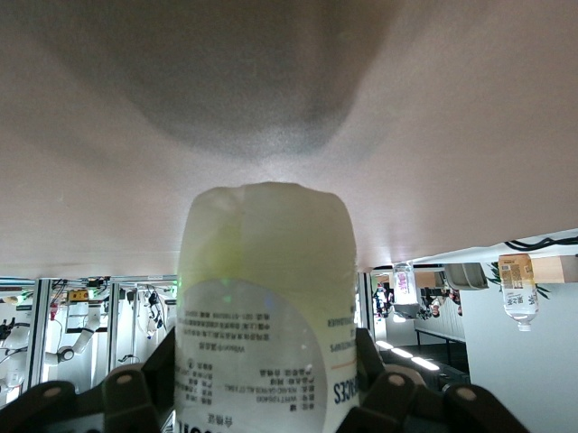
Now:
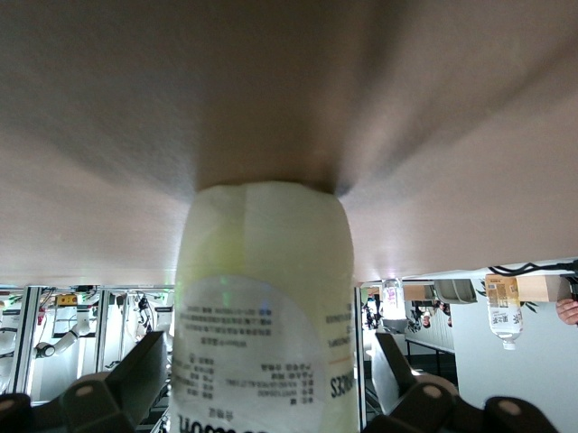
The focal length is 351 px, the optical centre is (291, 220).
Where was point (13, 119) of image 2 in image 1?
out of view
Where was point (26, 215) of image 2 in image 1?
[22, 162]
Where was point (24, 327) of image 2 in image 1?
[37, 322]
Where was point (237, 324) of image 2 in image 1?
moved
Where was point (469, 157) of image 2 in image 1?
[517, 41]
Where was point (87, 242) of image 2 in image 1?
[90, 207]
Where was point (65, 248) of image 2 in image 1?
[69, 219]
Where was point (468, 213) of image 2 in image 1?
[498, 149]
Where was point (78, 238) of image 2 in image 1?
[80, 201]
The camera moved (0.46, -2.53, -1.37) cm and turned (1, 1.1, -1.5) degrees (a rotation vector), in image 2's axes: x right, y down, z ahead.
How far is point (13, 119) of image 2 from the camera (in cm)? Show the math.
In image 1: out of view, so can't triangulate
Depth by eye ≈ 8.3 cm
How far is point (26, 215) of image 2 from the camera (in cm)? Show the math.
In image 1: (22, 162)
Lens distortion: small
Without the rotation = (22, 162) rotated by (-1, -1.1, 1.5) degrees = (14, 160)
Parallax in y = 160 - 215 = -55 px
Pixels from centre = 160 - 220 = -60 px
Depth = (focal length × move down - pixels from centre × move ahead) / parallax = (351 × (-2.53) - (-60) × (-1.37)) / (-55) = (-888.03 - 82.2) / (-55) = -970.23 / (-55) = 17.6 cm
